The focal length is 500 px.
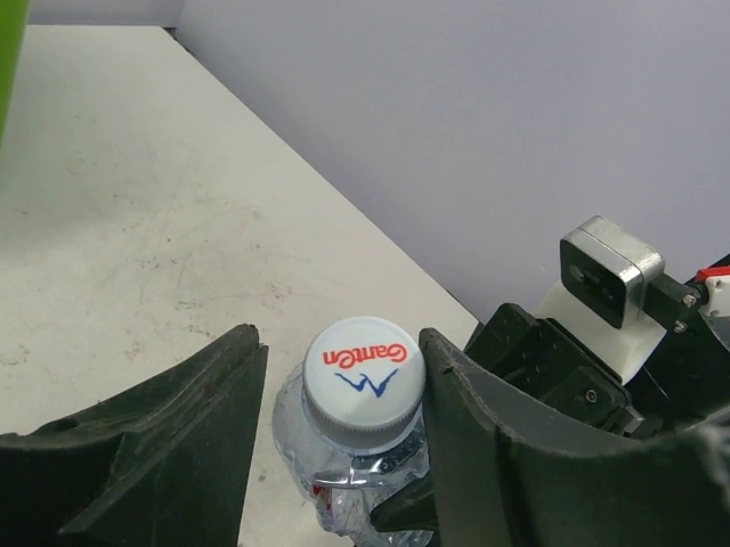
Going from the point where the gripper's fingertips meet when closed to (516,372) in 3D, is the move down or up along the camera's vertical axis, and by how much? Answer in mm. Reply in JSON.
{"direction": "down", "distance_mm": 33}

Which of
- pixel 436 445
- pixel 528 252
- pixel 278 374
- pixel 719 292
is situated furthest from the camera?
pixel 528 252

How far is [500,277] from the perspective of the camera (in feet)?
2.519

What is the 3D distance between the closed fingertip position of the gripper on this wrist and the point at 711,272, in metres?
0.179

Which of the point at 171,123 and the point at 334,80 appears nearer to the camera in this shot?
the point at 171,123

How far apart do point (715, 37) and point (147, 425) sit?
70.0 cm

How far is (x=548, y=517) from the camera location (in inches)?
2.05

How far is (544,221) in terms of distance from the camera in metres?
0.706

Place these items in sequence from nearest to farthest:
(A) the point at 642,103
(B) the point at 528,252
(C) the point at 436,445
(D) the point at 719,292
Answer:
(C) the point at 436,445 < (D) the point at 719,292 < (A) the point at 642,103 < (B) the point at 528,252

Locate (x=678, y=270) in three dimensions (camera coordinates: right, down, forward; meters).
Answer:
(0.413, -0.004, 0.655)

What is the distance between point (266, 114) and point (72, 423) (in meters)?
0.823

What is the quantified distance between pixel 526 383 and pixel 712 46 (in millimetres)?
529

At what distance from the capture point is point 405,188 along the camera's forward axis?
0.778 metres

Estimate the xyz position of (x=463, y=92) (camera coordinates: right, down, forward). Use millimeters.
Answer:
(136, -249, 686)

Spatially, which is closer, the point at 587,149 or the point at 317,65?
the point at 587,149

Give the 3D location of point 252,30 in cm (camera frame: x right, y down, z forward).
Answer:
(-18.0, -38.9, 78.5)

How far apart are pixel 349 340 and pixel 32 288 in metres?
0.391

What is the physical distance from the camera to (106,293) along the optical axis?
44.3 cm

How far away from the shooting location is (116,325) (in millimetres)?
428

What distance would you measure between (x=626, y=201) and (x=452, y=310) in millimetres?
274

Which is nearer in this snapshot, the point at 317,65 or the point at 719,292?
the point at 719,292

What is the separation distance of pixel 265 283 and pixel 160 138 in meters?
0.240

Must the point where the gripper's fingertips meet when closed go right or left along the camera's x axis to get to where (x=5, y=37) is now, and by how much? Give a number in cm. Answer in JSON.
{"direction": "left", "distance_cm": 21.9}

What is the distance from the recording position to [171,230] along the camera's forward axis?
532 millimetres

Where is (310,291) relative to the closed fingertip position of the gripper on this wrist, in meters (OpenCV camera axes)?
(-0.057, 0.003, 0.445)

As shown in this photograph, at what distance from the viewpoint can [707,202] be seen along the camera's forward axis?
0.614m

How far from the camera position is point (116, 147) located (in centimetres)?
56.6
